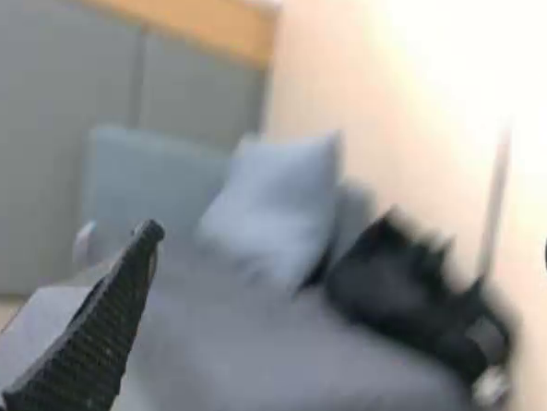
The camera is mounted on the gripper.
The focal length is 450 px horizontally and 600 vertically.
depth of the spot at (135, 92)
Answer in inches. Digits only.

71.4

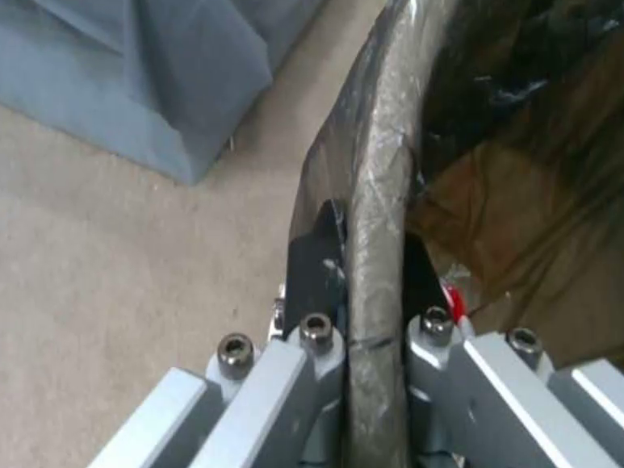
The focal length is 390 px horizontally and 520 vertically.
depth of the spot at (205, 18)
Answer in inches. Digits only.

15.1

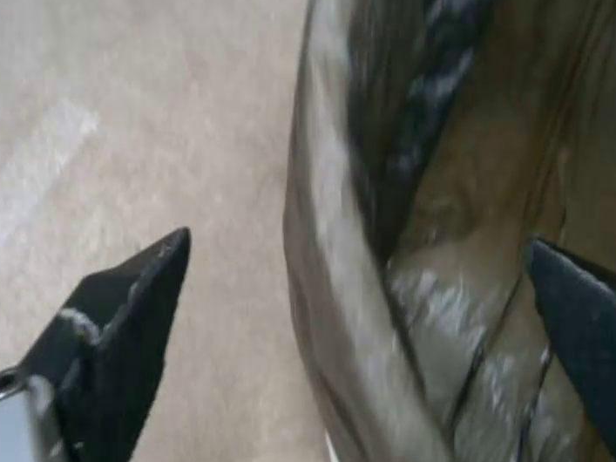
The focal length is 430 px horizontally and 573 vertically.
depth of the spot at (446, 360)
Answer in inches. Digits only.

12.1

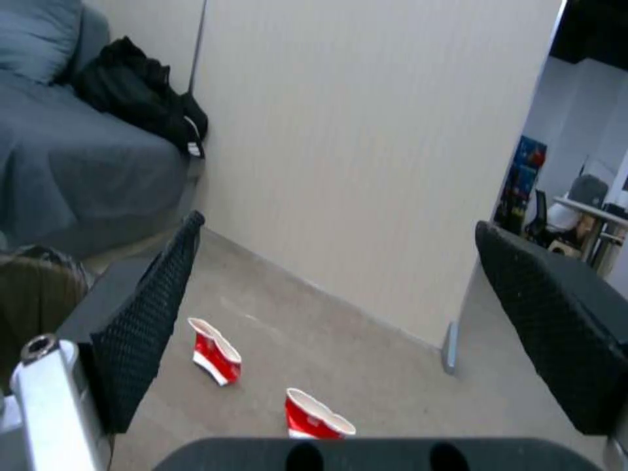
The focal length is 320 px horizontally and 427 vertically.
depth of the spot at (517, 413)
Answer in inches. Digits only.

44.8

